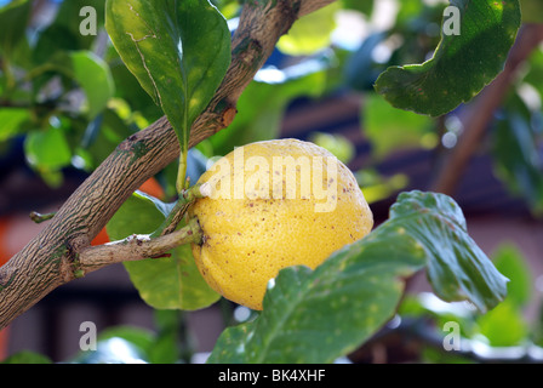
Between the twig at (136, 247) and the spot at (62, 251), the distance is 3 centimeters.
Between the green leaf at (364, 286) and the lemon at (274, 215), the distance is 7 centimeters.
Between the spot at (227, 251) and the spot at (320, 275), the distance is 6 centimeters.
